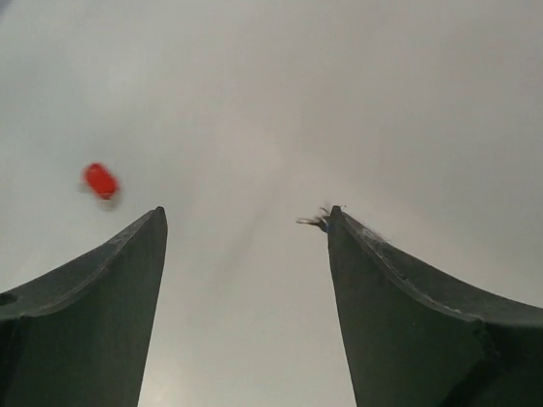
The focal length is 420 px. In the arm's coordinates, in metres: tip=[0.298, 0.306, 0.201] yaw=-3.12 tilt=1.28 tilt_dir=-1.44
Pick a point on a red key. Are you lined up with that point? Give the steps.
Red key: pixel (99, 179)
Spot straight below the gripper: (329, 283)
Offset right in the picture ~ -0.219 m
Offset up in the picture ~ 0.107 m
Picture right, in the arm's axes = (cos(yaw), sin(yaw)) = (cos(-3.12), sin(-3.12)) = (-1.000, -0.022)
Picture up, in the arm's axes = (-sin(yaw), cos(yaw)) = (0.022, -1.000)
Move = offset right * picture right + offset up * picture up = -0.219 * (-1.000, -0.022) + 0.107 * (0.022, -1.000) = (0.221, -0.102) m
Goal = tip + move = (0.298, 0.306) + (0.221, -0.102) = (0.519, 0.204) m
Distance to move = sqrt(0.221**2 + (-0.102)**2) = 0.243 m
Lined up (within 0.02 m)? 0.243 >= 0.02, so no
